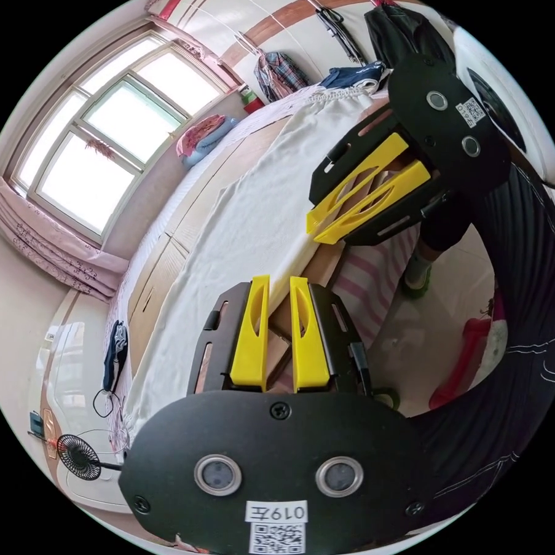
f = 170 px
Where along the depth axis is the point at 182,219, counting from the camera, in cm? Number only. Answer: 78.2
Where along the depth axis is the point at 178,138, counting from the camera, in cm? Number only. Answer: 171.0
Where along the depth axis is the point at 188,136, counting from the camera, in cm? Number only. Answer: 143.7
Where along the depth axis is the point at 413,351, counting from the camera, in cm? Number only. Answer: 59.9
Where along the depth axis is the point at 288,358, counting from the camera, in cm? Number only. Answer: 22.1
Where along the depth axis is the point at 160,268, counting from the camera, in cm? Number only. Answer: 68.6
